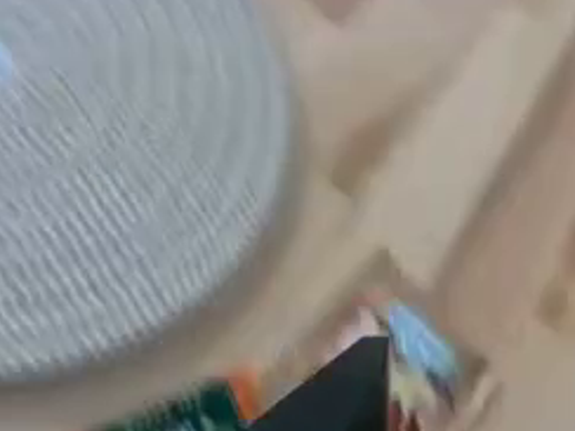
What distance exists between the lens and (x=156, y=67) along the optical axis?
0.28 m

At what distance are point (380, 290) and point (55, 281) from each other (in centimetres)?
11.1

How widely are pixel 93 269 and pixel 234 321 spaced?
0.154 ft

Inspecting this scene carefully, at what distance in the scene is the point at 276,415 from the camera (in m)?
0.08

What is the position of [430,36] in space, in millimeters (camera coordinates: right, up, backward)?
(65, 81, -341)

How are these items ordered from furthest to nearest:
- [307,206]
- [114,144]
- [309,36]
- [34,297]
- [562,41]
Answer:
1. [562,41]
2. [309,36]
3. [307,206]
4. [114,144]
5. [34,297]

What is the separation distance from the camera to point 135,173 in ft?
0.85

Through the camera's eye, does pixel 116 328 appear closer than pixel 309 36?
Yes

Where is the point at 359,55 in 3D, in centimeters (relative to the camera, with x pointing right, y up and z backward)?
(3.1, 6.7, -32.1)

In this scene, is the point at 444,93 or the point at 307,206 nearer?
the point at 307,206

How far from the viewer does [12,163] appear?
247 mm

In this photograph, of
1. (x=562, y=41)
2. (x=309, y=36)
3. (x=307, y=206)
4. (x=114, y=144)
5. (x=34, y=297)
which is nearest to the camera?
(x=34, y=297)

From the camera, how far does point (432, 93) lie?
1.080 feet

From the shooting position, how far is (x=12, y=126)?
0.826 ft

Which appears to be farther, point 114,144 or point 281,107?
point 281,107

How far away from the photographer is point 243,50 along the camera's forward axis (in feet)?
0.97

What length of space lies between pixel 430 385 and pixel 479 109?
0.429 feet

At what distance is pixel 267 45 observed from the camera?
299 millimetres

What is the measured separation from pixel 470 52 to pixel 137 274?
0.19m

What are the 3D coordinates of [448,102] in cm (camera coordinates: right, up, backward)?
(7.1, 5.0, -33.0)

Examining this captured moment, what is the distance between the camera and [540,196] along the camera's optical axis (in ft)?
1.08

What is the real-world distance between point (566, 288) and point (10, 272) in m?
0.21

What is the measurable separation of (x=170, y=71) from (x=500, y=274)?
14.9 cm
